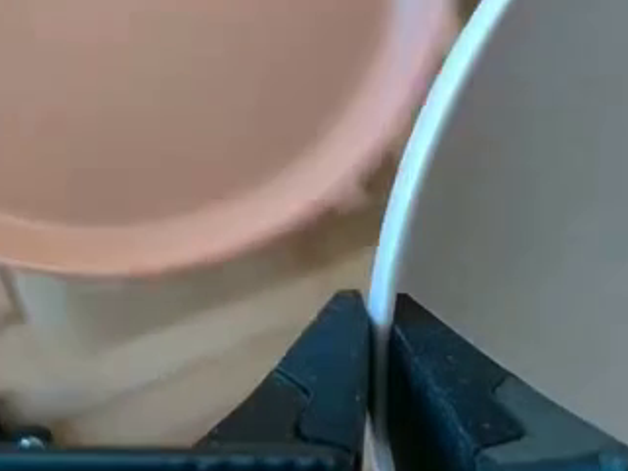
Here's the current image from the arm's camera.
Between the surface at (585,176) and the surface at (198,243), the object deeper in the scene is the surface at (198,243).
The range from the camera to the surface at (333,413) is 2.6 inches.
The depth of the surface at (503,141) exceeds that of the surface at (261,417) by 1.9 inches.
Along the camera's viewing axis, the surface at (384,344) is 3.6 inches out.
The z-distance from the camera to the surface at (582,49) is 4.3 inches.
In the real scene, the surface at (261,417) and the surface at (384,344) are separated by 1.2 inches, point to point.
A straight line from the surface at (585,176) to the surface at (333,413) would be 3.2 inches long.
